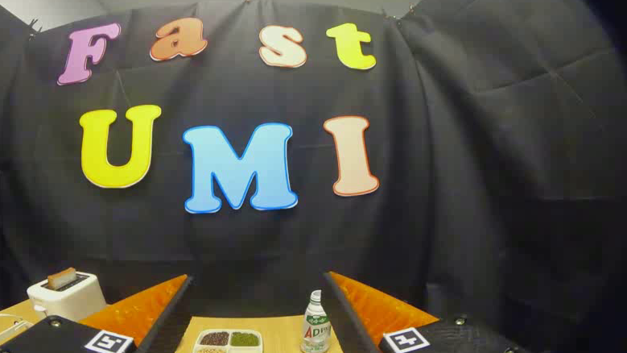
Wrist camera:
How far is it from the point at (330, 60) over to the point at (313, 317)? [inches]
34.8 in
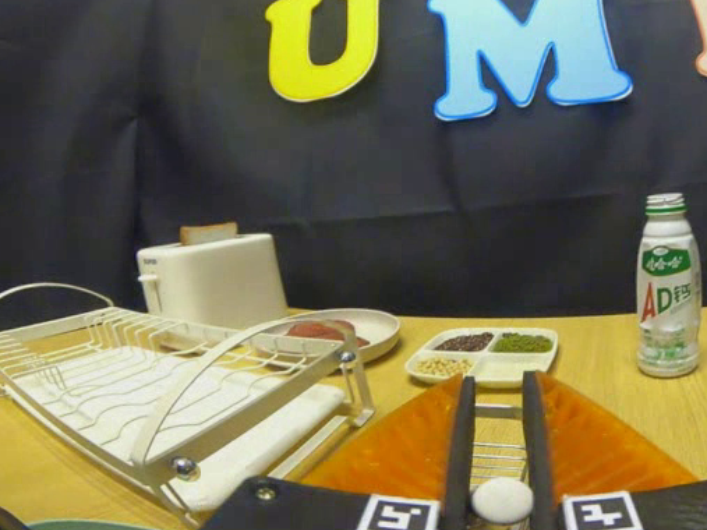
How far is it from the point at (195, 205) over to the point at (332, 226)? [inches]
14.5 in
